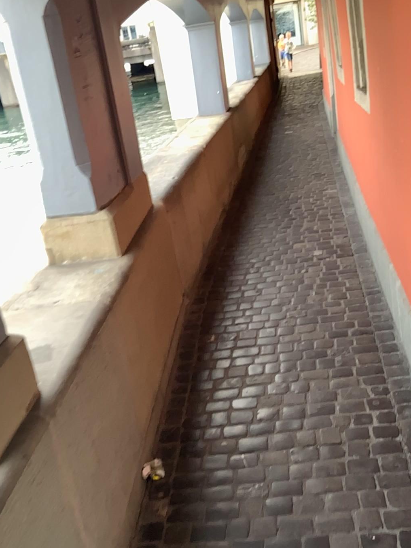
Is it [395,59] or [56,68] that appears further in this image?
[56,68]

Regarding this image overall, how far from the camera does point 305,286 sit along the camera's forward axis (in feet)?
12.4

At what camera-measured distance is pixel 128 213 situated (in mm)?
3079

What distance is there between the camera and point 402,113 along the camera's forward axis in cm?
227

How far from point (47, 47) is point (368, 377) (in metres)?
1.83

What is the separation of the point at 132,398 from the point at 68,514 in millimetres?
796

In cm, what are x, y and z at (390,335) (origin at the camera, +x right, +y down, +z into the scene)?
(88, 29, 305)

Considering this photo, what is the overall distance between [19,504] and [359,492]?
1.18 m

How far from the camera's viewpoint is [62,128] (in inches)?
99.9

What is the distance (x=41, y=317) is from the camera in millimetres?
2160

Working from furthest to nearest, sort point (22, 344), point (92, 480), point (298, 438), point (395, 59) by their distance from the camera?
point (298, 438) > point (395, 59) > point (92, 480) > point (22, 344)

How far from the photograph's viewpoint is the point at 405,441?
2307mm

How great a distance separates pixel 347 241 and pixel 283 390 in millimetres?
1903

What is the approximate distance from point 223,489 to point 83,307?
797mm

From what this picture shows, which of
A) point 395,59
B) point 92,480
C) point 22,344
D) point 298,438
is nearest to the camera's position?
point 22,344

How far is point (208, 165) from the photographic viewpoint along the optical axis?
4.86m

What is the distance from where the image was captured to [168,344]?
3159 millimetres

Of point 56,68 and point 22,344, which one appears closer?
point 22,344

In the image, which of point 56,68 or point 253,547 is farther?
point 56,68

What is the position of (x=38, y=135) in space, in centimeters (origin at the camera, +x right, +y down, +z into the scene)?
(-65, -54, 256)

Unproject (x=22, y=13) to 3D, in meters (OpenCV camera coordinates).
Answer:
(-0.65, -0.93, 2.37)

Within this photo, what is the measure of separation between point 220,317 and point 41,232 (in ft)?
4.01

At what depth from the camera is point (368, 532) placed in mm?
1934
